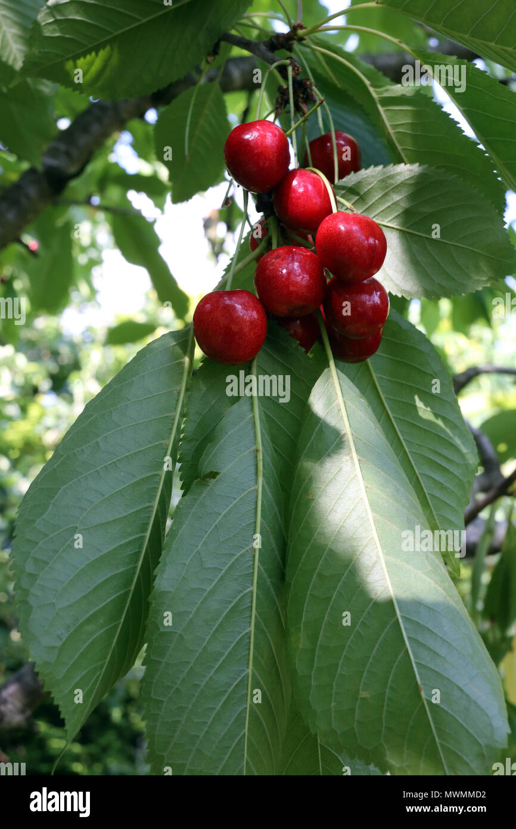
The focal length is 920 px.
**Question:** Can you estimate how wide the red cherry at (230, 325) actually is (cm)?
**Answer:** 2.3

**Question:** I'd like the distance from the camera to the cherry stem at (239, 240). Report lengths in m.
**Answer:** 0.309

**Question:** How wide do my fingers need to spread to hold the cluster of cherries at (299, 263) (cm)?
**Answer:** 6.0

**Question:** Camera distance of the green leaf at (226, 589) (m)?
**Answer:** 0.277

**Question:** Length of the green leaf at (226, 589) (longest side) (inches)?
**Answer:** 5.3

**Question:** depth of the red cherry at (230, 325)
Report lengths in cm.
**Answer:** 28.9

